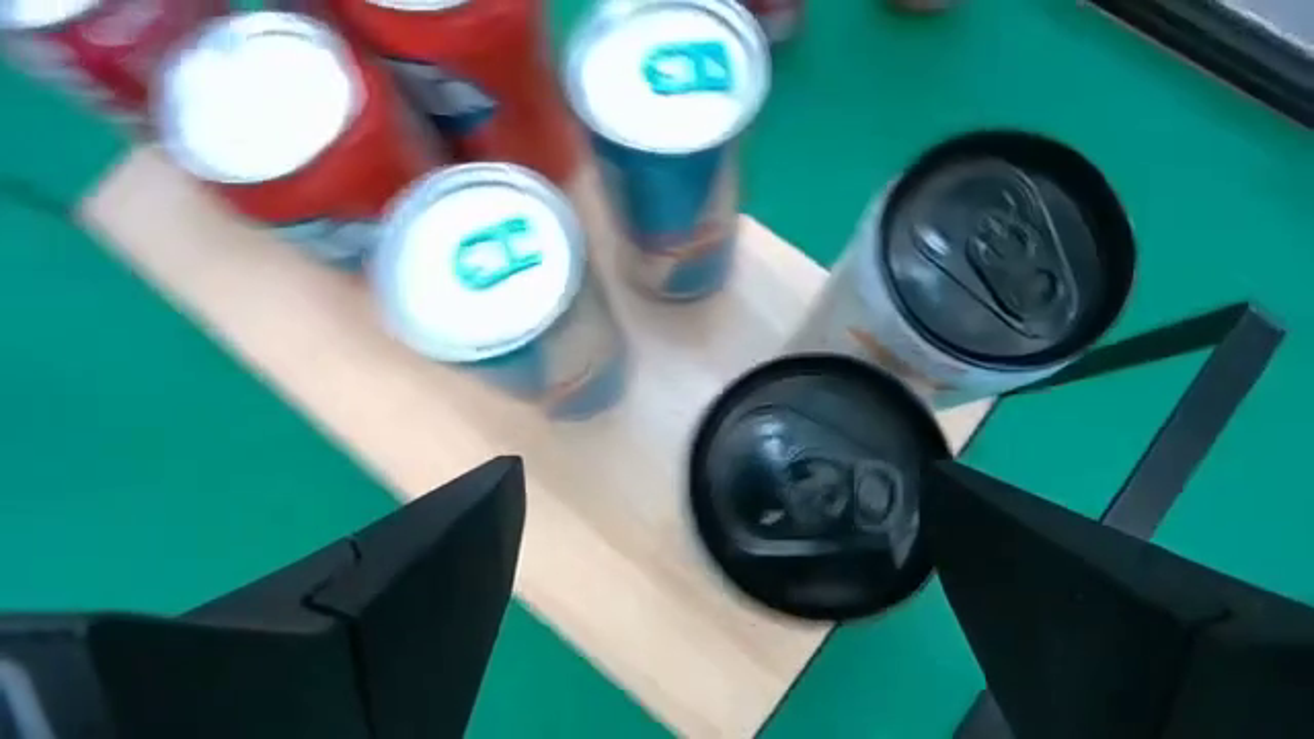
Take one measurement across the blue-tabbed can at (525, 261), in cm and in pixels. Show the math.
Real size ≈ 5.1 cm
Edge pixels: (473, 369), (559, 192)
Apparent size = √((559 - 473)² + (369 - 192)²) = 197 px
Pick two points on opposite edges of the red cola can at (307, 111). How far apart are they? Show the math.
Real size ≈ 5.9 cm
Edge pixels: (234, 206), (356, 49)
Apparent size = √((356 - 234)² + (206 - 49)²) = 199 px
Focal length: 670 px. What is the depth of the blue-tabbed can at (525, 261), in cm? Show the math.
Depth = focal length · real size / apparent size = 670 · 5.1 / 197 = 17.3 cm
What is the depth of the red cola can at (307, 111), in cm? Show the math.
Depth = focal length · real size / apparent size = 670 · 5.9 / 199 = 19.9 cm
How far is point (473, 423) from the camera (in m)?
0.296
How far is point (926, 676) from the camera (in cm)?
30.9
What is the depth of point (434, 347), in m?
0.168
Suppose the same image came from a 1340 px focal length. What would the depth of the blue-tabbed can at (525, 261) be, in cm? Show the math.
Depth = focal length · real size / apparent size = 1340 · 5.1 / 197 = 34.7 cm
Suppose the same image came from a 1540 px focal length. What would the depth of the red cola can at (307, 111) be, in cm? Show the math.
Depth = focal length · real size / apparent size = 1540 · 5.9 / 199 = 45.7 cm
